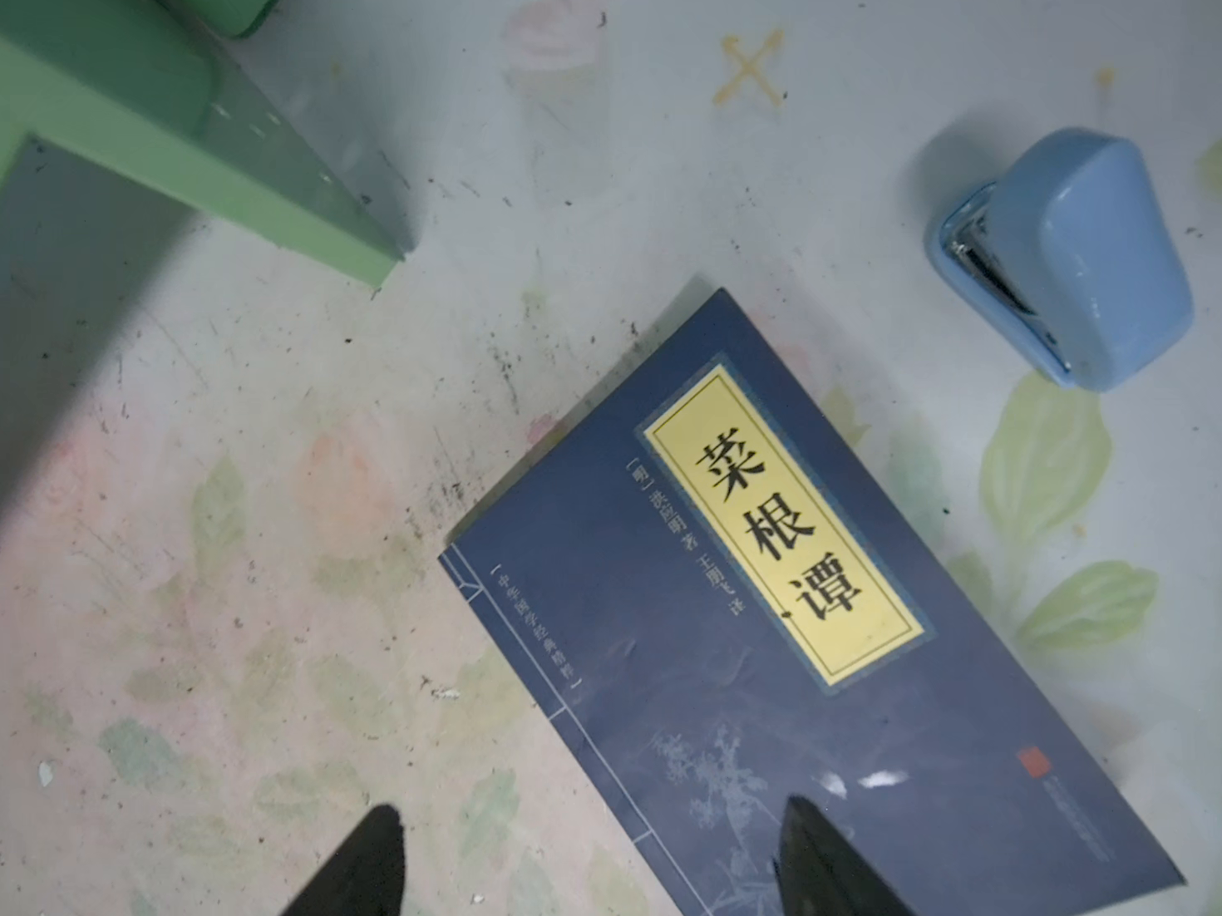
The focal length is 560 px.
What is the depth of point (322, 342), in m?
0.221
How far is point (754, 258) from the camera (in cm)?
17.9
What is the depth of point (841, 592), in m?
0.165
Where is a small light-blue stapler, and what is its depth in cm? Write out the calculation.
Pixel: (1061, 257)
Edge pixels: (1007, 170), (1151, 362)
Apparent size = √((1151 − 1007)² + (362 − 170)²) = 240 px
True size ≈ 5.5 cm
Distance = focal length × true size / apparent size = 560 × 5.5 / 240 = 12.8 cm
